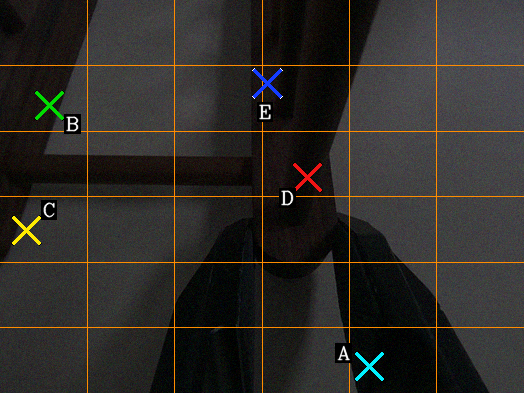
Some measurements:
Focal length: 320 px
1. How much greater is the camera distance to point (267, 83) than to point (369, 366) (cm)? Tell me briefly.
The extra depth of point (267, 83) over point (369, 366) is 5.2 cm.
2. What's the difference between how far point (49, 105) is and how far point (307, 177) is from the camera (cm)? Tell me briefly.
The difference in camera distance, point (49, 105) minus point (307, 177), is 5.9 cm.
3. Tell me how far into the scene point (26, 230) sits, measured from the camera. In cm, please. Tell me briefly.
Point (26, 230) has a depth from the camera of 11.4 cm.
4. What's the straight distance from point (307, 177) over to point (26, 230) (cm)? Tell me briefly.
Going straight from point (307, 177) to point (26, 230) covers 10.4 cm.
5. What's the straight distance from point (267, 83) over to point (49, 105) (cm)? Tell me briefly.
A straight line from point (267, 83) to point (49, 105) would be 8.9 cm long.
